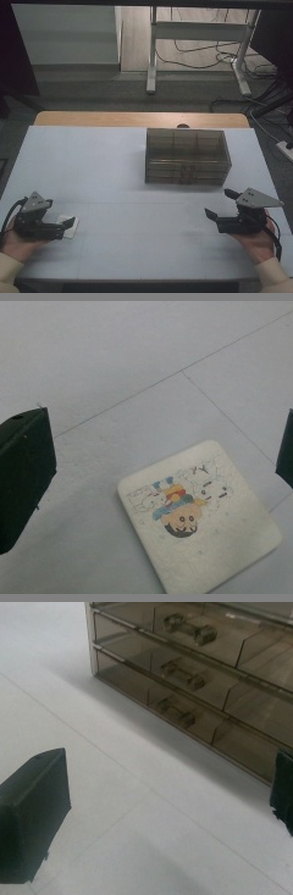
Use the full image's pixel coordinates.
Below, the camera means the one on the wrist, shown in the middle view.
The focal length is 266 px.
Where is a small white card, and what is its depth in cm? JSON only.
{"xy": [199, 521], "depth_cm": 11.9}
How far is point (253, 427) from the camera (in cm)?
15.0
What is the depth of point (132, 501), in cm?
12.2
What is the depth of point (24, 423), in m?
0.078
